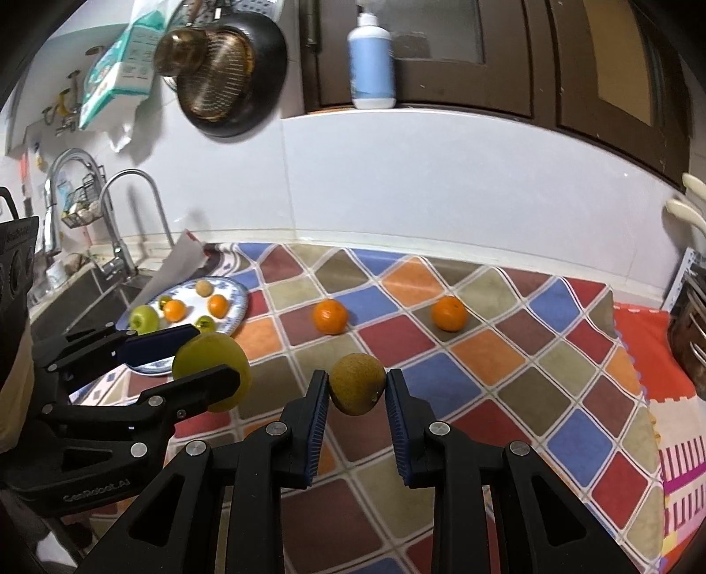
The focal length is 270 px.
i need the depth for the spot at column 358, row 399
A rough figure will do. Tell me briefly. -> 11 cm from the camera.
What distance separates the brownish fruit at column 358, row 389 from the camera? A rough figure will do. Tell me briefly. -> 11 cm, roughly.
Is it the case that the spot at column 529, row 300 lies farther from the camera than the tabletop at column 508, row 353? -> Yes
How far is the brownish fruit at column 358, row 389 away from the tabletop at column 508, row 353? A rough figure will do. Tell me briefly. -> Looks like 24 cm.
